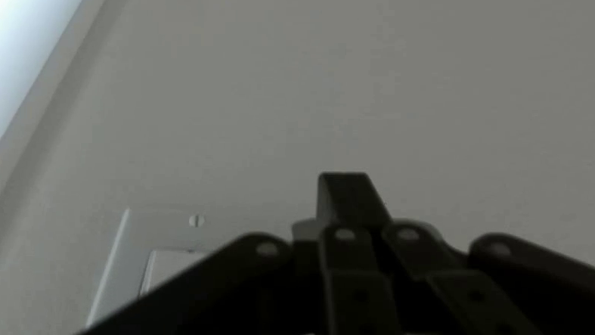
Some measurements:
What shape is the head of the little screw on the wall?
The screw's head is round.
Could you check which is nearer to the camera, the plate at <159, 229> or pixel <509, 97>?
plate at <159, 229>
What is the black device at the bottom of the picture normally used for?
It is a gripper, normally used for grasping and holding objects.
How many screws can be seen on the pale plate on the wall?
One screw can be seen on the plate.
